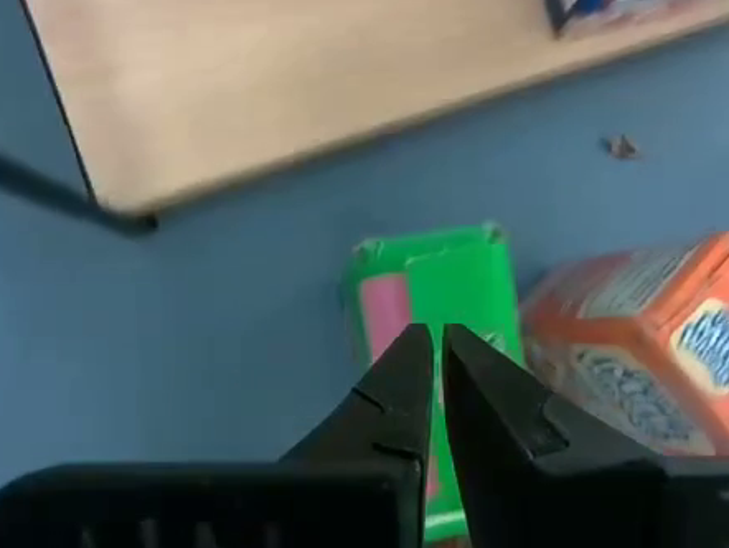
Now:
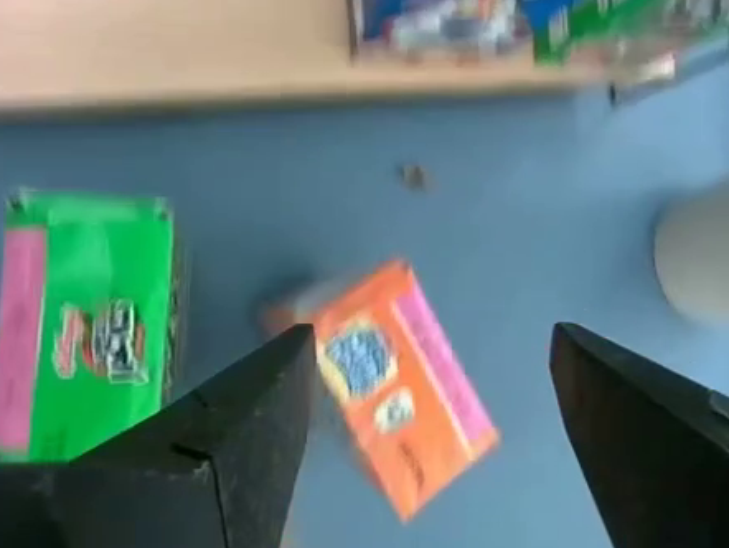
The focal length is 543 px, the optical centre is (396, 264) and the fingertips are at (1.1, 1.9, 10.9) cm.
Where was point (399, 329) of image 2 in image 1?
out of view
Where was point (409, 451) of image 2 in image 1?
out of view
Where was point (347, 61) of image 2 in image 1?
[551, 41]
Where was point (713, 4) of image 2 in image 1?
out of view
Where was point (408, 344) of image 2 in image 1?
out of view
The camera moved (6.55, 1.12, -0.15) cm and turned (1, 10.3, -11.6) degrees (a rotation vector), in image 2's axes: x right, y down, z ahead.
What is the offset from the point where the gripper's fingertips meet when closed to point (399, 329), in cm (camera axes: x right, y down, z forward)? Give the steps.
Same point in image 1: out of view, so can't triangulate
Depth ≈ 16.6 cm
Right of the camera = (x - centre x) * depth / focal length = (399 - 396) * 16.6 / 543 = 0.1 cm
Down from the camera = (y - centre y) * depth / focal length = (329 - 264) * 16.6 / 543 = 2.0 cm
Offset = (right, down, depth) - fingertips = (0.1, 2.0, 16.6) - (1.1, 1.9, 10.9) = (-1.0, 0.1, 5.7) cm
Would the fingertips close on that exact spot? no
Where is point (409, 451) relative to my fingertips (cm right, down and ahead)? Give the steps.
Same point in image 1: out of view, so can't triangulate
Depth ≈ 16.5 cm
Right of the camera = (x - centre x) * depth / focal length = (409 - 396) * 16.5 / 543 = 0.4 cm
Down from the camera = (y - centre y) * depth / focal length = (451 - 264) * 16.5 / 543 = 5.7 cm
Offset = (right, down, depth) - fingertips = (0.4, 5.7, 16.5) - (1.1, 1.9, 10.9) = (-0.7, 3.8, 5.6) cm
Would the fingertips close on that exact spot? no
